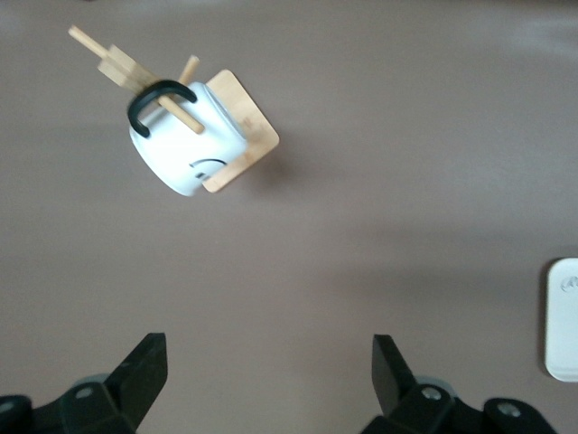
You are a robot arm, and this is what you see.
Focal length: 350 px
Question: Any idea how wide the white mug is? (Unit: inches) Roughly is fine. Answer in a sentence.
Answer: The true width of the white mug is 4 inches.

